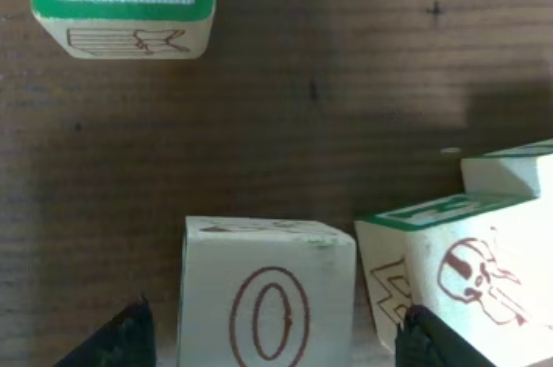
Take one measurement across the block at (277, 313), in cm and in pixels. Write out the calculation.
Actual size ≈ 2.9 cm
Endpoints: (181, 309), (351, 317)
Size in pixels = √((351 - 181)² + (317 - 309)²) = 170 px
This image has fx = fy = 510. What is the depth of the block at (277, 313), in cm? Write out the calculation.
Depth = focal length × actual size / size in pixels = 510 × 2.9 / 170 = 8.7 cm
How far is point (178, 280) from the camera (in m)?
0.112
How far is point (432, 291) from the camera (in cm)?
9.2
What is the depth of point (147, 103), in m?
0.112
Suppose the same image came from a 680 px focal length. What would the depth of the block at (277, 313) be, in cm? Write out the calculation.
Depth = focal length × actual size / size in pixels = 680 × 2.9 / 170 = 11.6 cm
